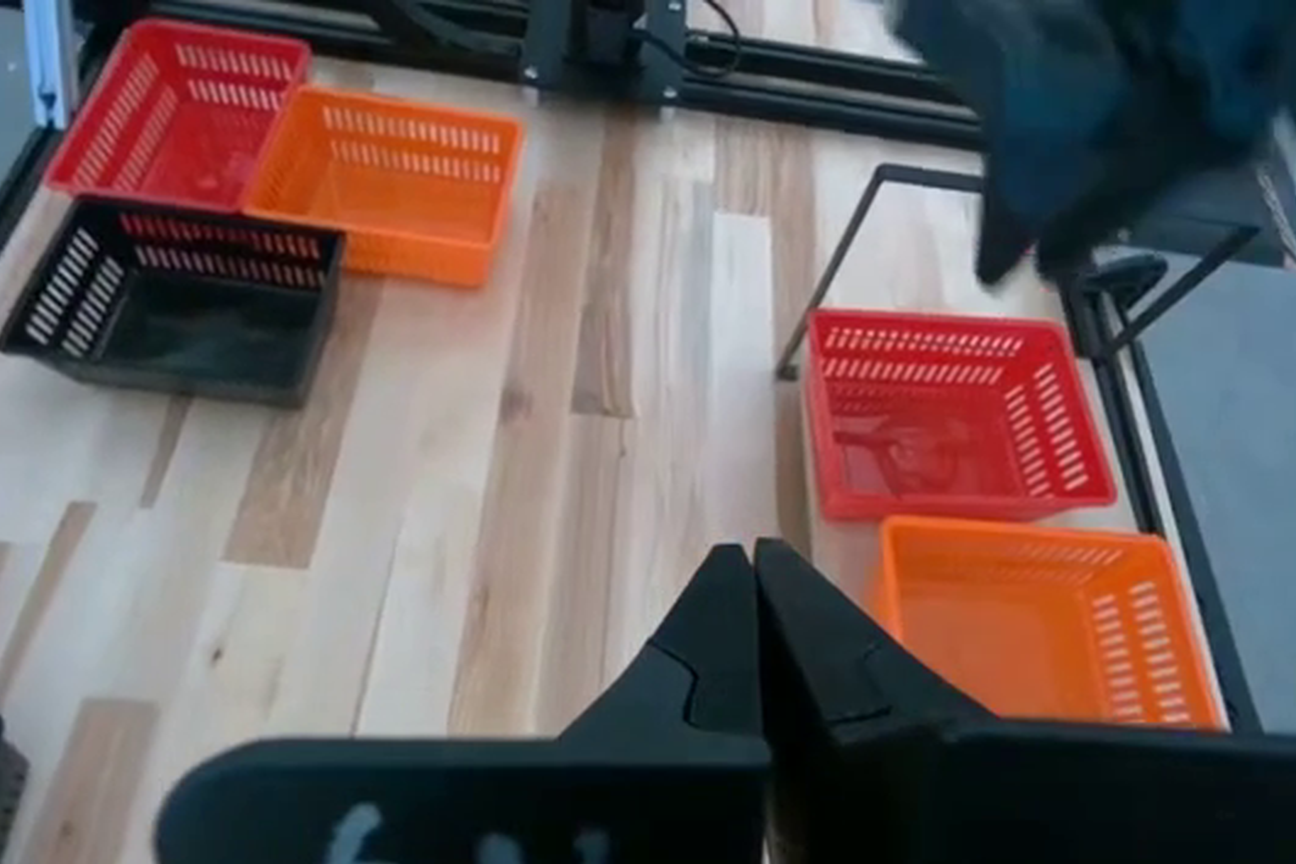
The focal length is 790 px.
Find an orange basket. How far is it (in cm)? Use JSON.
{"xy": [386, 169], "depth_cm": 56.8}
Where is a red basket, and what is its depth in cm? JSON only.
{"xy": [955, 435], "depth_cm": 48.3}
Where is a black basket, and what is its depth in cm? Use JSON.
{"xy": [174, 303], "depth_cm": 49.3}
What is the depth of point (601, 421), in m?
0.496
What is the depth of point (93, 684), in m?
0.389
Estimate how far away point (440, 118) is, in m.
0.549
